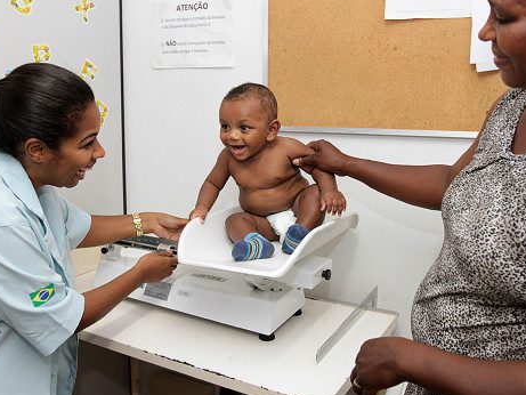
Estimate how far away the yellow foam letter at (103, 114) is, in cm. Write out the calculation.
Edge pixels: (97, 98), (103, 126)
Real size ≈ 11.1 cm
Size in pixels = √((103 - 97)² + (126 - 98)²) = 29 px
Focal length ≈ 520 px
Distance = focal length × real size / size in pixels = 520 × 11.1 / 29 = 199.0 cm
